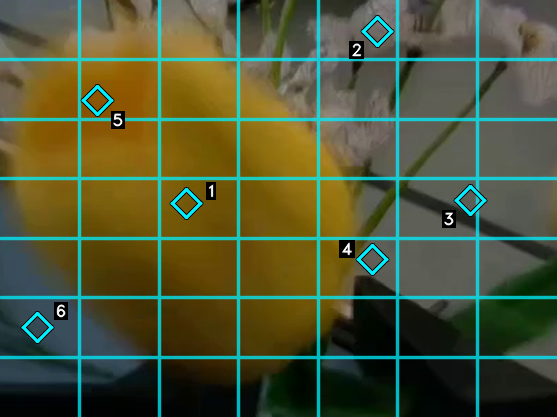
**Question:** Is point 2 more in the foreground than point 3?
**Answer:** Yes

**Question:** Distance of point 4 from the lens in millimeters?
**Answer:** Approximately 1485 millimetres

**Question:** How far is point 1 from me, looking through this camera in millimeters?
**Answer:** Approximately 61 millimetres

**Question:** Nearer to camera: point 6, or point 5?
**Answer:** Point 5

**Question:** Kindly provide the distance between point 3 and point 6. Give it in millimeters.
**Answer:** Approximately 1669 millimetres

